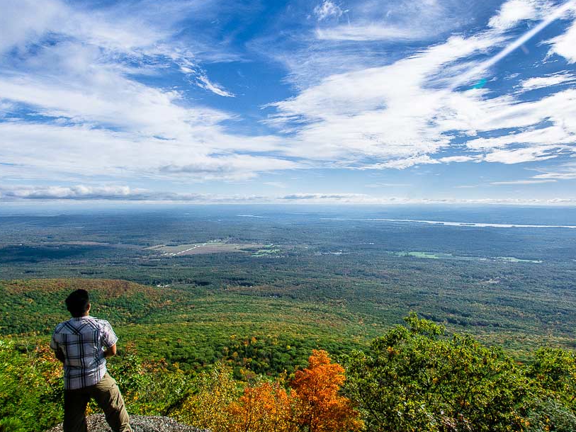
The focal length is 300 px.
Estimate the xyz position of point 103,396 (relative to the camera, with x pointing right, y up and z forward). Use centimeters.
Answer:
(-289, -289, 467)

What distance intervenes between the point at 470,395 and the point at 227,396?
1053 centimetres

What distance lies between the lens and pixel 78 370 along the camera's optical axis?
4.41 metres

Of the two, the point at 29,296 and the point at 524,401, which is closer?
the point at 524,401

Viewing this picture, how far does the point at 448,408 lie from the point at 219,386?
11.4 meters

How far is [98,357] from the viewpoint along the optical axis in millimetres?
4569

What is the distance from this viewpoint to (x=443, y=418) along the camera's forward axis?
8034mm

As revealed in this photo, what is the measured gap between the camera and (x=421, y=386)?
1139 centimetres

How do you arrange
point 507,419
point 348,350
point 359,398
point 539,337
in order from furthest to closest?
point 539,337 → point 348,350 → point 359,398 → point 507,419

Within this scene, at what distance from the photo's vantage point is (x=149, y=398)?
13225mm

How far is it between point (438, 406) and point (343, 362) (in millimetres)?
5508

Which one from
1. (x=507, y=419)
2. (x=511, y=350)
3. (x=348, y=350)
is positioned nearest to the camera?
(x=507, y=419)

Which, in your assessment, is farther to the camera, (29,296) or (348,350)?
(29,296)

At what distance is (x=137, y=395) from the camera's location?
1232 centimetres

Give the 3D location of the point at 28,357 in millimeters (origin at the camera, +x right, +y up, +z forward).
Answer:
(-9671, -5398, 11233)

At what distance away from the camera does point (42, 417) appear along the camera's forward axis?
582 cm

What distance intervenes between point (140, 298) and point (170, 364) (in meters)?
52.2

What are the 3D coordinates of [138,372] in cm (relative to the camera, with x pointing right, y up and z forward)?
(-527, -566, 1052)

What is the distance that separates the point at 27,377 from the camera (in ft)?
23.0

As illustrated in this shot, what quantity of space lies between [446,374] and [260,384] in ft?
30.0

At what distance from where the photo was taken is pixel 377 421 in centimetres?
1078

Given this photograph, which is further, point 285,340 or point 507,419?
point 285,340

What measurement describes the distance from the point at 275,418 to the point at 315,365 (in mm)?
4733
